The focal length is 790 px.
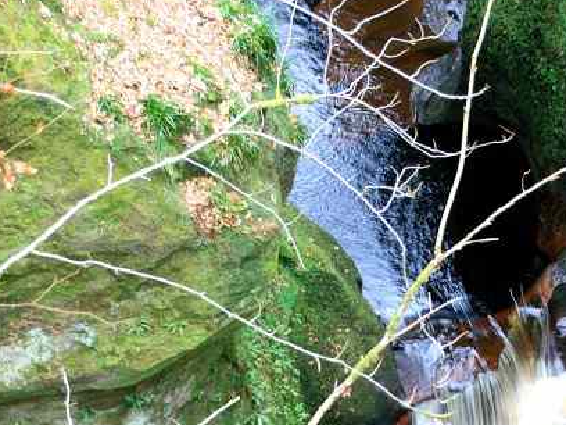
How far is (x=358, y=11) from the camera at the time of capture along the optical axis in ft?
41.7

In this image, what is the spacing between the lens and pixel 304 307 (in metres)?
6.75

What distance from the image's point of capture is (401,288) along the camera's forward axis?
8965 mm

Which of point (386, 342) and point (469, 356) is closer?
point (386, 342)

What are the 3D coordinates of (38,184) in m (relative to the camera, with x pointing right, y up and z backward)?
(-1.39, 0.16, -4.72)

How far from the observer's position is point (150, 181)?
500cm

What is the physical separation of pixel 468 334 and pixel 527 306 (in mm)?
807

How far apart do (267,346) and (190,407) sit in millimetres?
830

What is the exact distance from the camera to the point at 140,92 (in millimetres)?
5421

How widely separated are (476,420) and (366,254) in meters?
2.56

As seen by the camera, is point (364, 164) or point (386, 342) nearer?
point (386, 342)

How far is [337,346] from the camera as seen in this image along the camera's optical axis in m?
6.77

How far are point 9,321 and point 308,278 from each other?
109 inches

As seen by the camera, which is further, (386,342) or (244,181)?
(244,181)

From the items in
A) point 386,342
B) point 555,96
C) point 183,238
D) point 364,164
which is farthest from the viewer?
point 364,164

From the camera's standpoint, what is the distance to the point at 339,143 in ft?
34.0

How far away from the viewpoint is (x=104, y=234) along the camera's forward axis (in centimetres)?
476

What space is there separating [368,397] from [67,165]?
3.41m

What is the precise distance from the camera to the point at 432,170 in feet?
35.1

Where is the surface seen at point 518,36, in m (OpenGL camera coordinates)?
(2.61, 1.95, -8.68)

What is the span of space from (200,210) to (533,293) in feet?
15.7

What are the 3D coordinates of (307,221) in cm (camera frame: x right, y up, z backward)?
(24, -9, -765)

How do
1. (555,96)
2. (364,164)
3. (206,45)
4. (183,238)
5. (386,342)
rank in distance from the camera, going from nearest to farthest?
(386,342)
(183,238)
(206,45)
(555,96)
(364,164)
